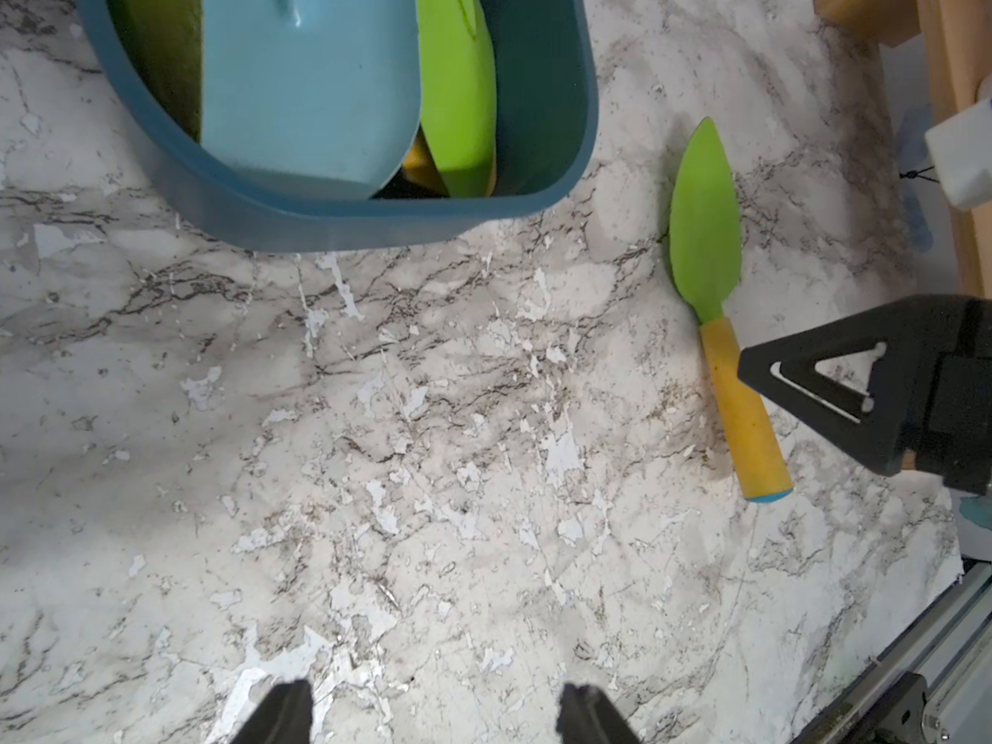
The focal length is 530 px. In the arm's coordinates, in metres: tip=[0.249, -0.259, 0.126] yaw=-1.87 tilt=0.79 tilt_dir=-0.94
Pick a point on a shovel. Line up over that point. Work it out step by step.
Shovel: pixel (706, 232)
Spot straight below the gripper: (271, 598)
Offset right in the picture ≈ 0.252 m
Offset up in the picture ≈ 0.183 m
Picture right, in the arm's axes = (cos(yaw), sin(yaw)) = (cos(-1.87), sin(-1.87)) = (-0.295, -0.956)
Picture up, in the arm's axes = (-sin(yaw), cos(yaw)) = (0.956, -0.295)
Move = offset right × picture right + offset up × picture up = 0.252 × (-0.295, -0.956) + 0.183 × (0.956, -0.295) = (0.101, -0.295) m
Goal = tip + move = (0.249, -0.259) + (0.101, -0.295) = (0.350, -0.554) m
Distance to move = √(0.101² + (-0.295)²) = 0.312 m
Lined up to begin with (within 0.02 m)? 0.312 ≥ 0.02, so no
